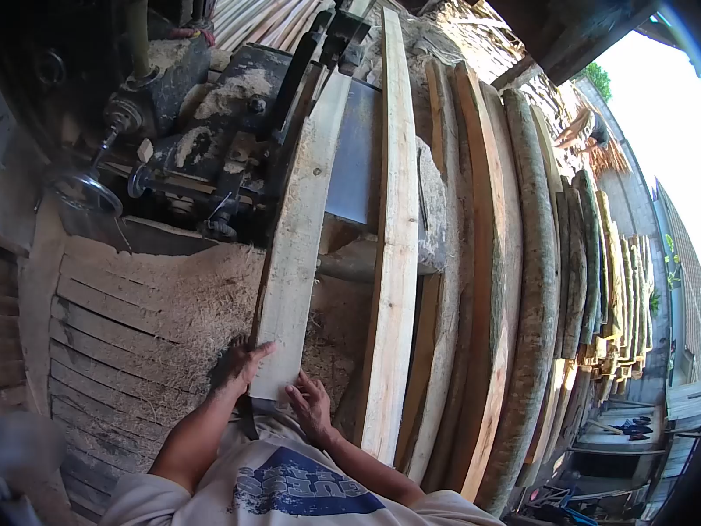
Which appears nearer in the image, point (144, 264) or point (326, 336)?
point (144, 264)

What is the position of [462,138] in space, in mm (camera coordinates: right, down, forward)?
(684, -744, 1408)

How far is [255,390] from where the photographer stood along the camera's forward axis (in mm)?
513

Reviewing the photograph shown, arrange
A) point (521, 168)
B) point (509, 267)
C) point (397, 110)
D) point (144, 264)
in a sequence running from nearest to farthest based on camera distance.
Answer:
point (397, 110) → point (144, 264) → point (509, 267) → point (521, 168)

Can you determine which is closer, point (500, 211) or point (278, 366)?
point (278, 366)

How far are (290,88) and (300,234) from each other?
34.0 centimetres

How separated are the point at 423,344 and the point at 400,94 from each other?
1030mm

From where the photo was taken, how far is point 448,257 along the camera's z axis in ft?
3.665

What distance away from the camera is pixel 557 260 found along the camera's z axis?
1.265 metres

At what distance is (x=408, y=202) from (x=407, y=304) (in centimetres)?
31.4

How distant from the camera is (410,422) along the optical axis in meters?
0.889

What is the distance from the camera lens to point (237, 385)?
0.462 m

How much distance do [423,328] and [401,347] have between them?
15.58 inches

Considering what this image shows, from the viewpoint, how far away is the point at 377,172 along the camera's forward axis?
83.9 cm

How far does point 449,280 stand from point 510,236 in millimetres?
521

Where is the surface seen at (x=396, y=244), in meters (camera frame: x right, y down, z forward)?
(0.131, -0.053, 0.768)

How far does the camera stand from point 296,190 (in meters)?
0.656

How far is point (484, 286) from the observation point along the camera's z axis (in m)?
1.060

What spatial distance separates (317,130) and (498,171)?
3.356 feet

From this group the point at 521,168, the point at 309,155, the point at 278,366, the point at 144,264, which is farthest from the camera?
the point at 521,168

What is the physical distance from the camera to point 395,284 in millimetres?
735

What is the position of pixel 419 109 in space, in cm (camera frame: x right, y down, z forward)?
(54.8, -117.2, 178.3)

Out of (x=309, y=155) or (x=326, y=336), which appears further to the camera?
(x=326, y=336)
